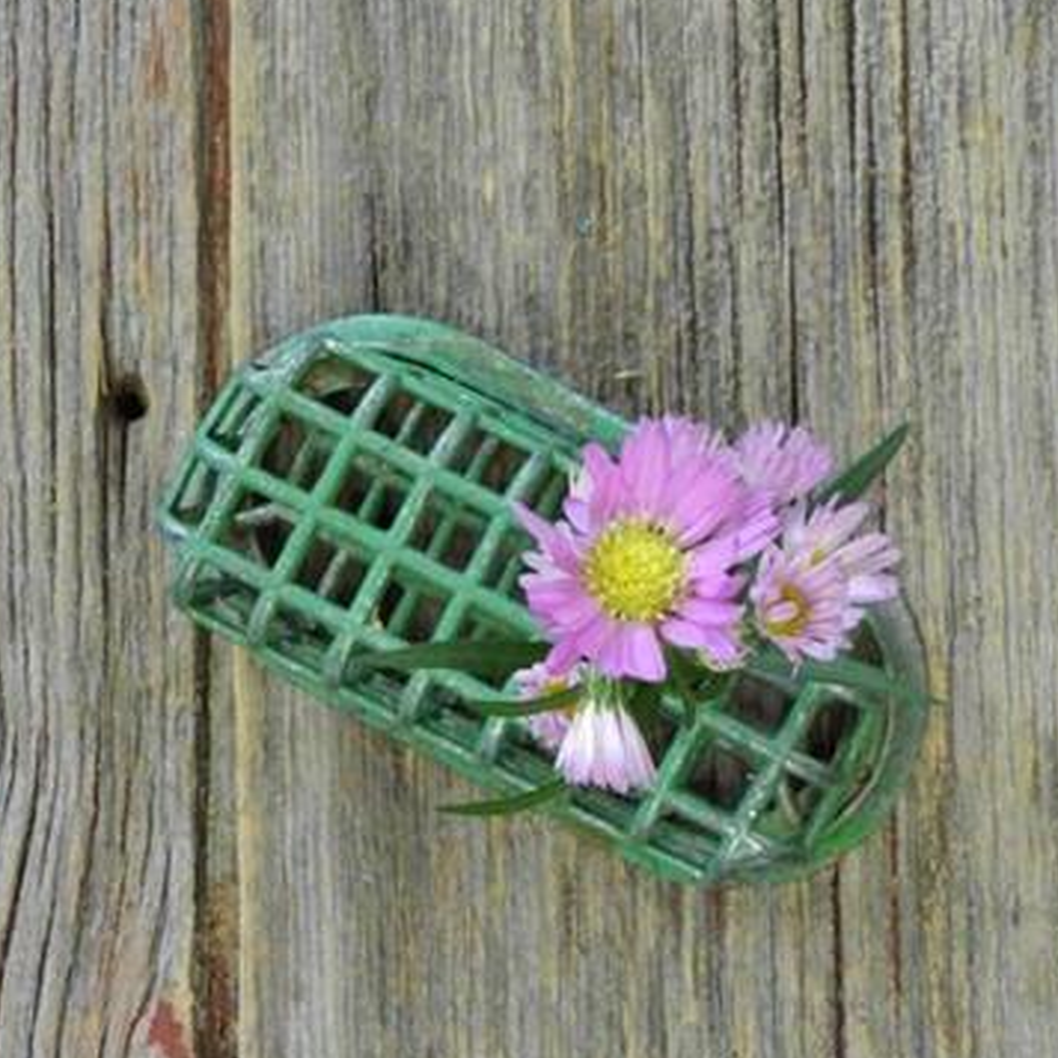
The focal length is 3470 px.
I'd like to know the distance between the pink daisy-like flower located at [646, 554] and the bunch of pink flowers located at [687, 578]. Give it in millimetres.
Best guess: 6 mm.
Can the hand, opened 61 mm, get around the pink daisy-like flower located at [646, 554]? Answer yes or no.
Yes
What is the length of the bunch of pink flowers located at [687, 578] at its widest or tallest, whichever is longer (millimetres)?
It's 60 mm long.
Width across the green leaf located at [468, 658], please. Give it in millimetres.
Approximately 5 mm.
